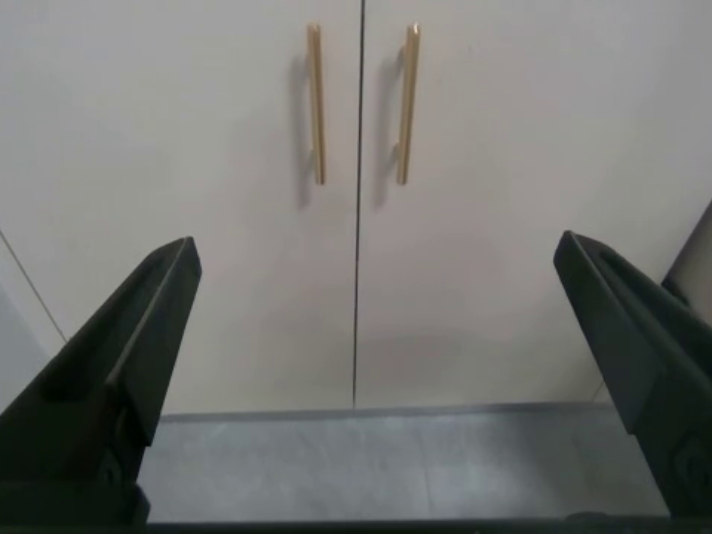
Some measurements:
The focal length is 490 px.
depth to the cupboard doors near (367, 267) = 0.588 metres
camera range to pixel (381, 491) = 0.777 metres
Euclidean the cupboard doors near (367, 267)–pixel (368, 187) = 0.120 metres
